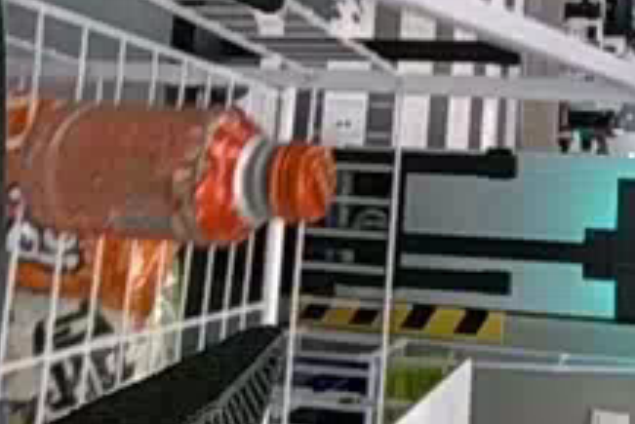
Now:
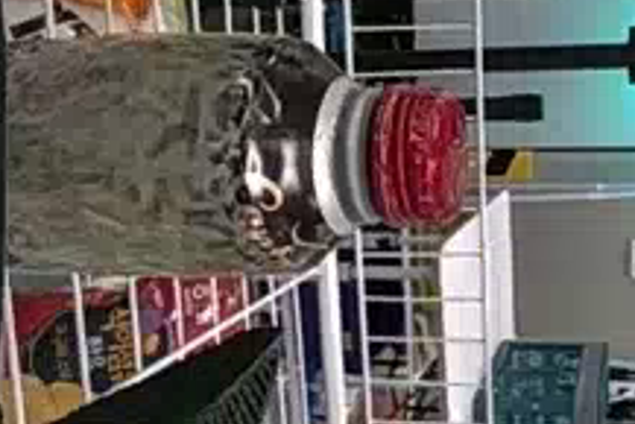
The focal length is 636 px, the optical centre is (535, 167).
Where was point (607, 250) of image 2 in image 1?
[568, 418]
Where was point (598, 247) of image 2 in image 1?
[560, 413]
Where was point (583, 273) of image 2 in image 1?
out of view
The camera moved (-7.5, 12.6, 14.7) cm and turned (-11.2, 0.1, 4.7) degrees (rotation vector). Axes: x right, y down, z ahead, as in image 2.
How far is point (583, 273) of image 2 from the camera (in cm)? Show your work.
Same point in image 1: out of view, so can't triangulate
Estimated depth ≈ 209.7 cm
